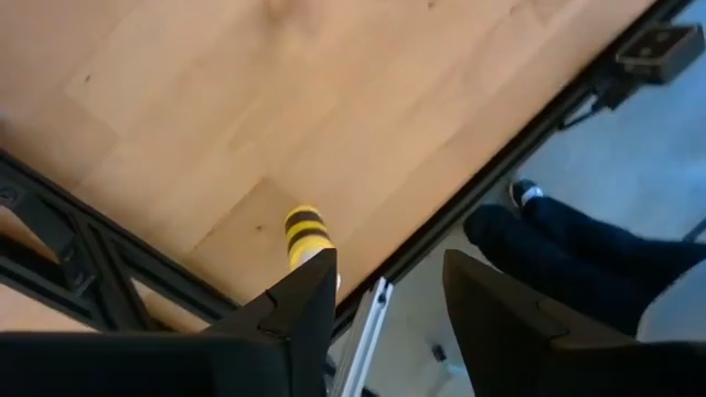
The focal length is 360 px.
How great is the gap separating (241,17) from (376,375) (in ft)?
5.137

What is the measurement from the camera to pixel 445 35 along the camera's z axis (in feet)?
0.963

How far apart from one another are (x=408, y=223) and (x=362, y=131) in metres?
0.102

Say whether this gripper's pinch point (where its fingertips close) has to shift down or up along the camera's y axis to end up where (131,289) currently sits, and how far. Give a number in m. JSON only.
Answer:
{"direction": "down", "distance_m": 0.040}

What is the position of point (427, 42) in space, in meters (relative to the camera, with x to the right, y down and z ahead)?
(0.058, -0.131, 0.292)

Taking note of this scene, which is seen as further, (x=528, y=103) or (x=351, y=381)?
(x=528, y=103)

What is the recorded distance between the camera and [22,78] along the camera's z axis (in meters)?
0.233

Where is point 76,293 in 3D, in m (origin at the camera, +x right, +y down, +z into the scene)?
(-0.181, 0.059, 0.228)

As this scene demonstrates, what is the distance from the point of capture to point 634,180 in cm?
154.9

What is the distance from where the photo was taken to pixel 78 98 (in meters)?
0.244

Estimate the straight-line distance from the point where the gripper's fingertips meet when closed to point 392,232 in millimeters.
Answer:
237

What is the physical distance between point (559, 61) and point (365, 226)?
0.778 ft

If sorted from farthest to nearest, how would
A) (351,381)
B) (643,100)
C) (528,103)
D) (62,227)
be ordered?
(643,100)
(528,103)
(351,381)
(62,227)

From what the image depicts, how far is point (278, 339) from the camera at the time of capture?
0.183 ft

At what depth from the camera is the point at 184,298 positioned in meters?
0.294

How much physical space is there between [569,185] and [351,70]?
1.472 meters

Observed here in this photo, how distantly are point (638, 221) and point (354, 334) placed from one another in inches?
73.12

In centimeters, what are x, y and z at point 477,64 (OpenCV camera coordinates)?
(10.5, -12.0, 30.9)

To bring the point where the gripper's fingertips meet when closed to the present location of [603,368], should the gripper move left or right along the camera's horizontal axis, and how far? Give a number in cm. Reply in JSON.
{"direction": "right", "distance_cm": 2.2}

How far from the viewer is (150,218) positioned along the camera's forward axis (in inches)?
11.14

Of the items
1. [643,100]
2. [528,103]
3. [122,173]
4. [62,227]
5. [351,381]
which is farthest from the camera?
[643,100]

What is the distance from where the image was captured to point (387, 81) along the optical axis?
0.294 metres

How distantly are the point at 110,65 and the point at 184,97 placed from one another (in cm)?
4.9

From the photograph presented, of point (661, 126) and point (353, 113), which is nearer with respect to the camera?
point (353, 113)

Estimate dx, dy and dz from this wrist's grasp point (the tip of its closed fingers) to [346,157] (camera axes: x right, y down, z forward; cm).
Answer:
(-1.8, -5.8, 19.8)

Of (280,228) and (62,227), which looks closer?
(62,227)

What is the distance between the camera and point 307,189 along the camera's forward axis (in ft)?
1.010
